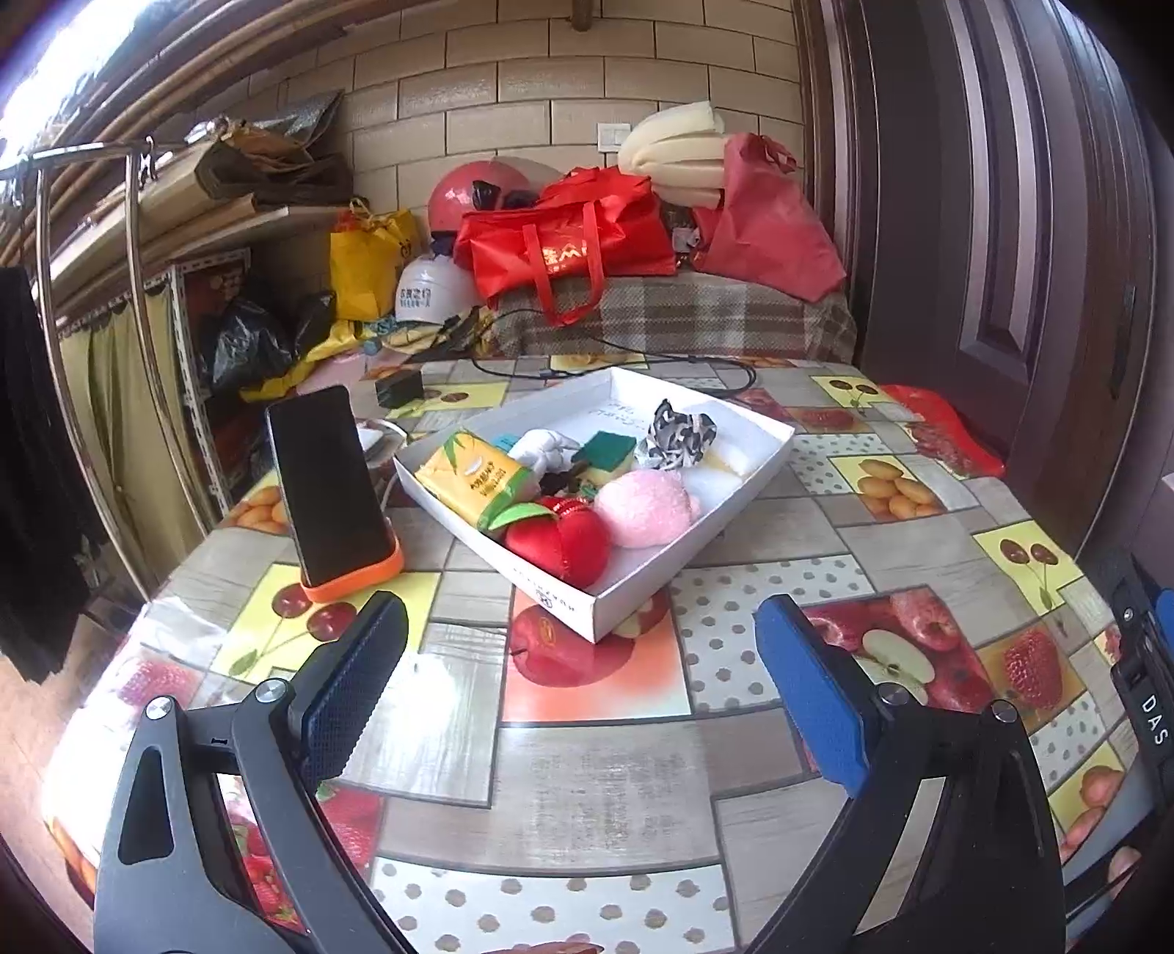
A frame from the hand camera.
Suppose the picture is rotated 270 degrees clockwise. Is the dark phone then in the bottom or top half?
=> bottom
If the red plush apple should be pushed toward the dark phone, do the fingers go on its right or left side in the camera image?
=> right
